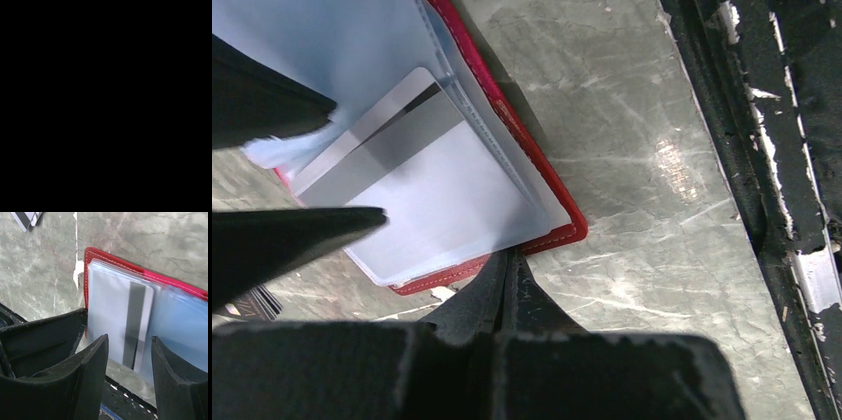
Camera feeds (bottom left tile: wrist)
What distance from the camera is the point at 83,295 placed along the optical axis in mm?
196

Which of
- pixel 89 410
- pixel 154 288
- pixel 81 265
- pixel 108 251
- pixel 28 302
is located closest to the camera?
pixel 89 410

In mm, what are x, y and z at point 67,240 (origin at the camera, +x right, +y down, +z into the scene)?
(-31, -67, 175)

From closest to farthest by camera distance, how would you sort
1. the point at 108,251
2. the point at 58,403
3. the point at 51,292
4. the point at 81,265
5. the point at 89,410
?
the point at 58,403 < the point at 89,410 < the point at 108,251 < the point at 81,265 < the point at 51,292

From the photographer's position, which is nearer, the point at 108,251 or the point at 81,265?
the point at 108,251

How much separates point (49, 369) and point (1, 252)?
0.232 metres

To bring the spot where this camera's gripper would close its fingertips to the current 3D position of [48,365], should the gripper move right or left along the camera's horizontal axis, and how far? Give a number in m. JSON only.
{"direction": "left", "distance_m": 0.065}

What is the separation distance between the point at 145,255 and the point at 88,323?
0.091 m

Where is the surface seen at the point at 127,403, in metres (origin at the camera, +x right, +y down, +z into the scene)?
(0.030, 0.110, 0.235)

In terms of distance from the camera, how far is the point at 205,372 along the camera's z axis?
70mm

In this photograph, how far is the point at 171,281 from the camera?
0.407 feet

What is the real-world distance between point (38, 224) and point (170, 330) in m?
0.158

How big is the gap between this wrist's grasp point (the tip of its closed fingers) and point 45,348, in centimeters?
7.0

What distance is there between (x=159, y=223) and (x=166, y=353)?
0.265 feet

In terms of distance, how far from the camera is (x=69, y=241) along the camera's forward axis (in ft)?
0.570

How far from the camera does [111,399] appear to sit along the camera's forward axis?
0.257 meters

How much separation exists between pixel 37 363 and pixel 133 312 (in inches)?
3.44

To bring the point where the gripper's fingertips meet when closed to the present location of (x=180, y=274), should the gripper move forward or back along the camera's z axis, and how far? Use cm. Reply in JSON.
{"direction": "back", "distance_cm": 2.9}

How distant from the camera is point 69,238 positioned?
17.3 centimetres

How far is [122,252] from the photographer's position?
0.142 metres

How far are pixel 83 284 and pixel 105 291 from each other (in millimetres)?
38

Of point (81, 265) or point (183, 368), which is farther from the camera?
point (81, 265)

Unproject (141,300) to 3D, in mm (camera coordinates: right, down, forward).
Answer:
(29, -12, 139)

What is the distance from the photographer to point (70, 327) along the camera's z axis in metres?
0.183

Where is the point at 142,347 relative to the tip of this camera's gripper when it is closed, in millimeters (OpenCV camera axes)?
(14, 9, 13)

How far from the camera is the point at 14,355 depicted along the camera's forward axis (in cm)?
15.5
